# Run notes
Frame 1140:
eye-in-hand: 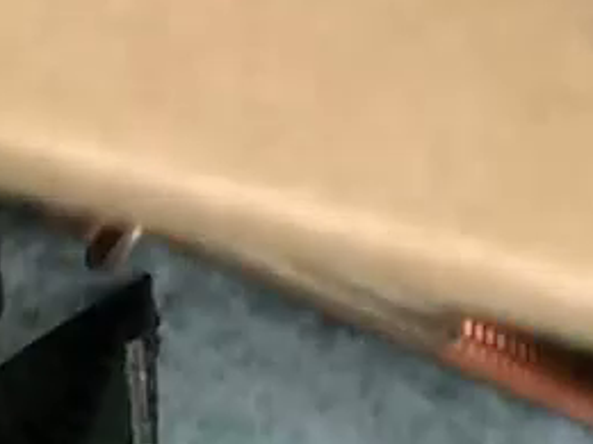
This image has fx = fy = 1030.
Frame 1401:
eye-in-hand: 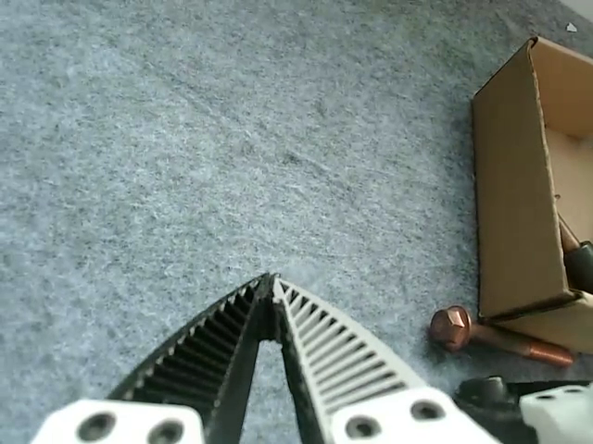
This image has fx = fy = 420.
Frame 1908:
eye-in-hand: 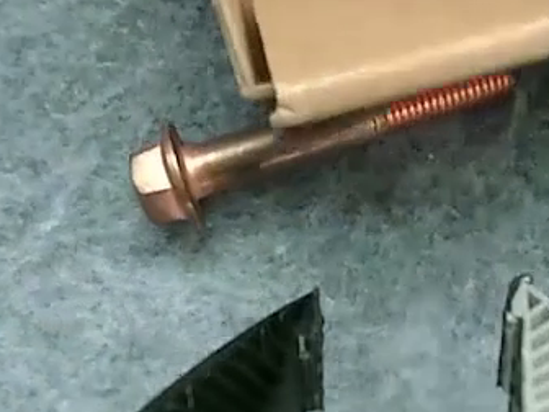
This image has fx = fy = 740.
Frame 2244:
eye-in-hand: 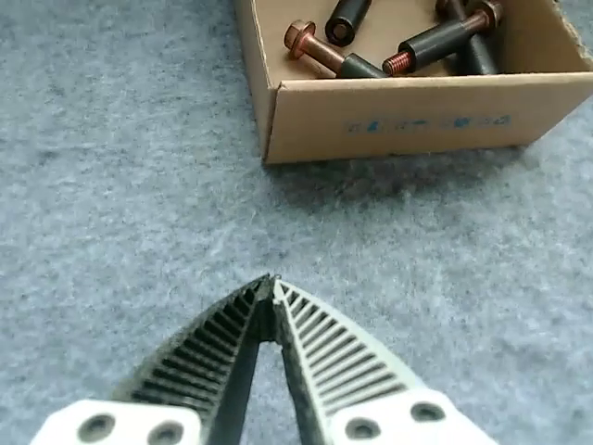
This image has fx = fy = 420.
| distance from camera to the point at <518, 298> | 18.9 cm |
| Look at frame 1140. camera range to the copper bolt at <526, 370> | 12.3 cm |
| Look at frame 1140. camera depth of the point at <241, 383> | 13.0 cm |
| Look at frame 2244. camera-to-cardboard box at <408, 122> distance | 18.8 cm |
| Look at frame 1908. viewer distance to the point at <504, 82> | 14.3 cm |
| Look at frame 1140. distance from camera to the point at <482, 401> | 13.3 cm |
